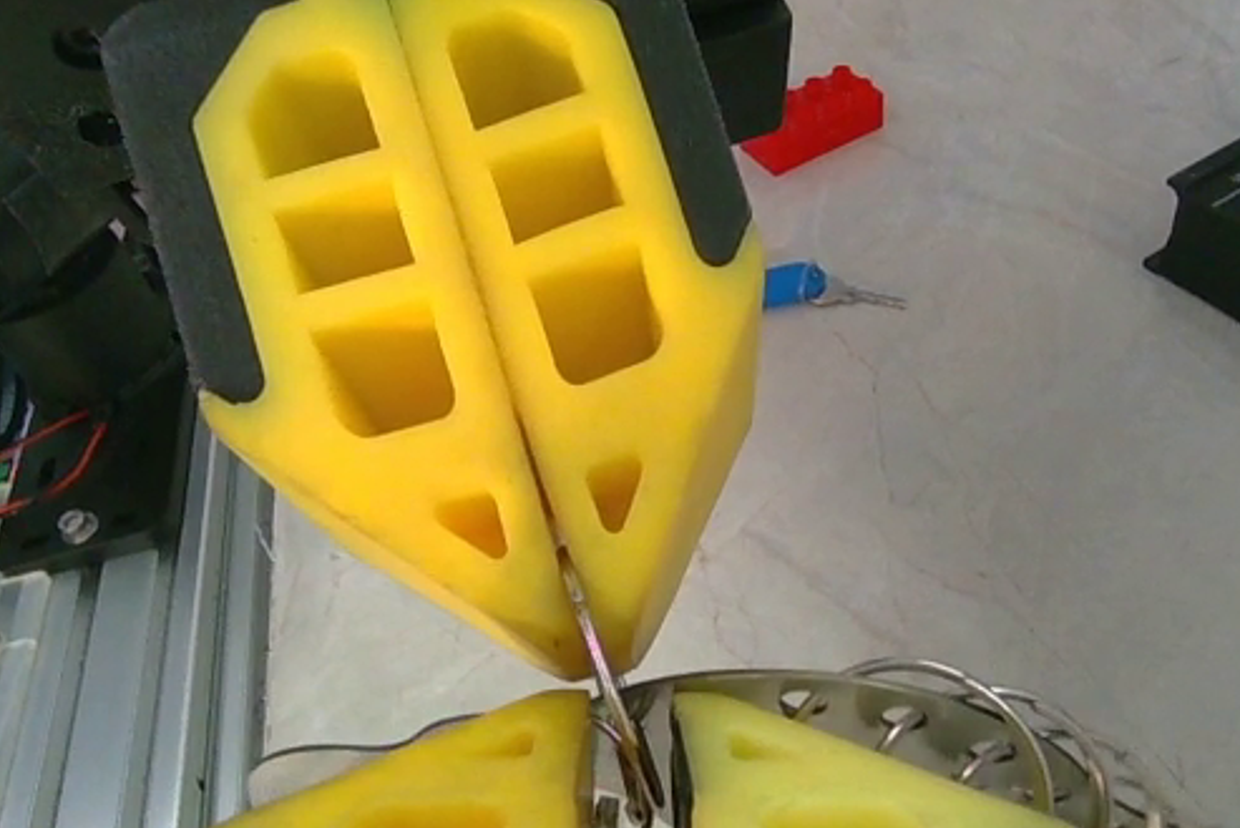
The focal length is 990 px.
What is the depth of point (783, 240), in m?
0.437
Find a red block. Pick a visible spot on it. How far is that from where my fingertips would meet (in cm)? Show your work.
Where the fingertips would meet: pixel (635, 744), depth ≈ 9.3 cm
Red block: pixel (836, 109), depth ≈ 46.8 cm
Ahead = object depth − fingertip depth = 46.8 − 9.3 = 37.5 cm
Right of the fingertips ≈ 10.1 cm
Down from the fingertips ≈ -15.9 cm
Total distance = √(ahead² + right² + down²) = √(37.5² + 10.1² + (-15.9)²) = 42.0 cm
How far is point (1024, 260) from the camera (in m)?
0.404
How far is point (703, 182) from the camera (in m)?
0.087
